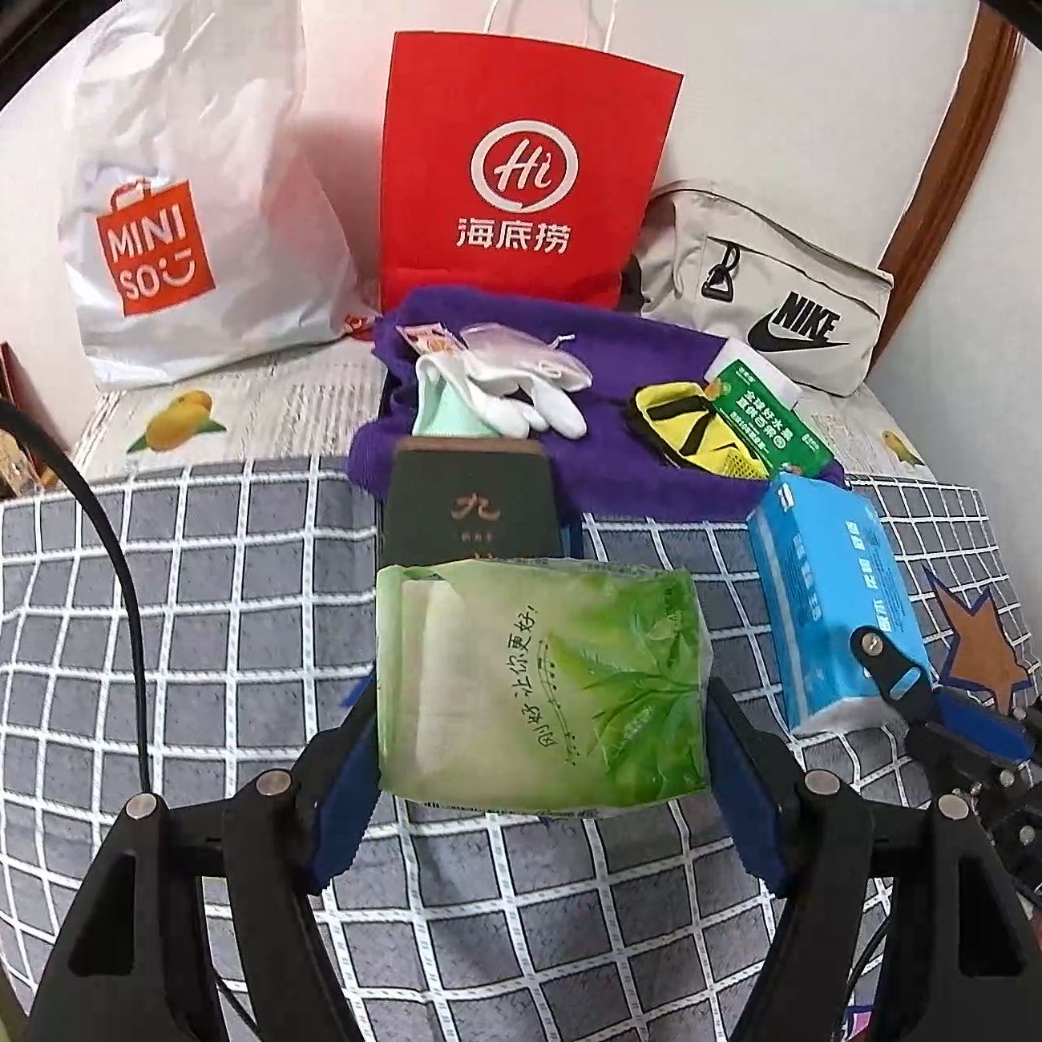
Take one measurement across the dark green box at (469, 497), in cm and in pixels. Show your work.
Physical size ≈ 8.0 cm
Edge pixels: (384, 504), (555, 490)
Size in pixels = √((555 - 384)² + (504 - 490)²) = 172 px
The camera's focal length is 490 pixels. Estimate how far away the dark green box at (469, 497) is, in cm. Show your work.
Depth = focal length × physical size / size in pixels = 490 × 8.0 / 172 = 22.8 cm
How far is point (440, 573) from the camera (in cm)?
10.4
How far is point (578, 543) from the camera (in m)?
0.292
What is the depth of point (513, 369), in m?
0.303
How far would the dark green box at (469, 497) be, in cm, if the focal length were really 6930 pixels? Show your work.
Depth = focal length × physical size / size in pixels = 6930 × 8.0 / 172 = 322.3 cm
